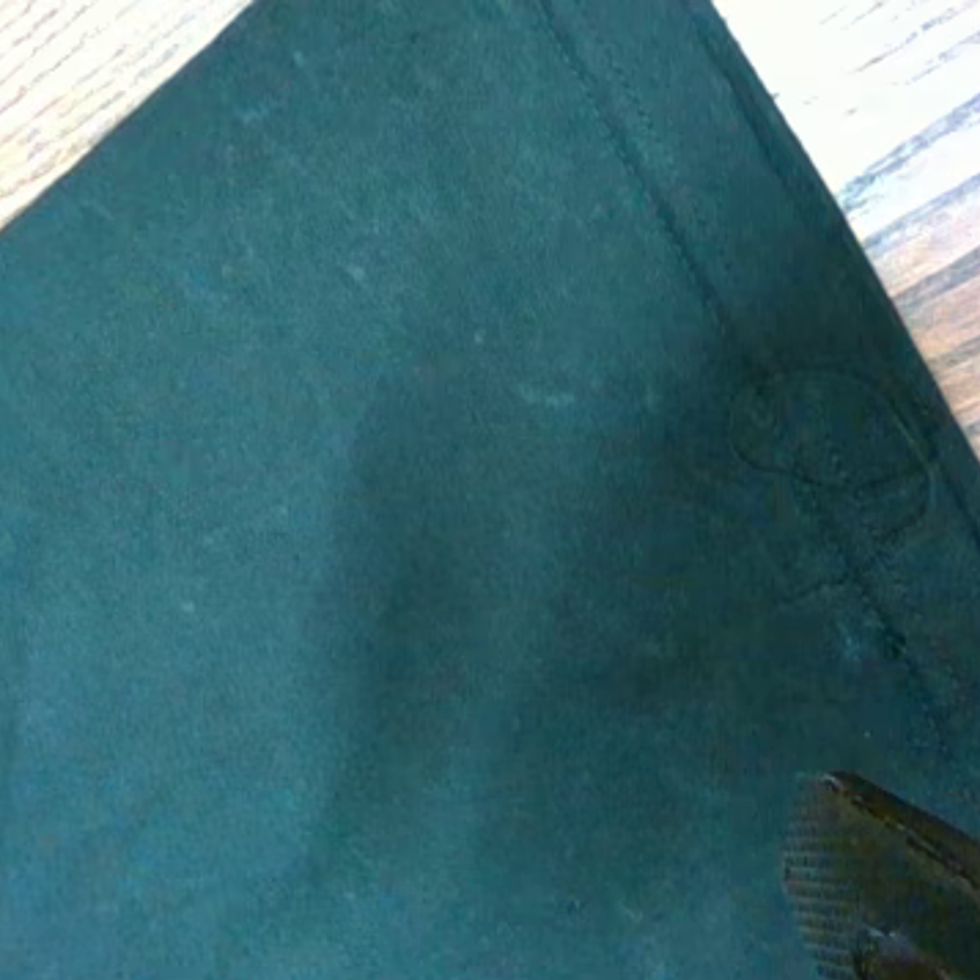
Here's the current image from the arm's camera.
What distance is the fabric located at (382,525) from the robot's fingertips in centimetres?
8.9 centimetres
